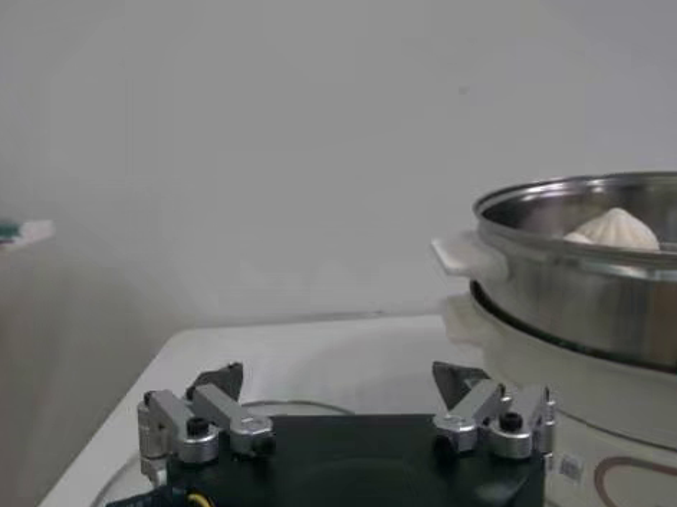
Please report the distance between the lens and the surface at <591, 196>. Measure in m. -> 0.494 m
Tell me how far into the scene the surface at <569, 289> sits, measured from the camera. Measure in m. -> 0.313 m
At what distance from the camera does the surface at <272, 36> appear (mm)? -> 651 mm
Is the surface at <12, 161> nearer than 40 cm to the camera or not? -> no
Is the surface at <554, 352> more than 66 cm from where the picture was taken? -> no
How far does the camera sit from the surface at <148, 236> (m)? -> 0.726 m
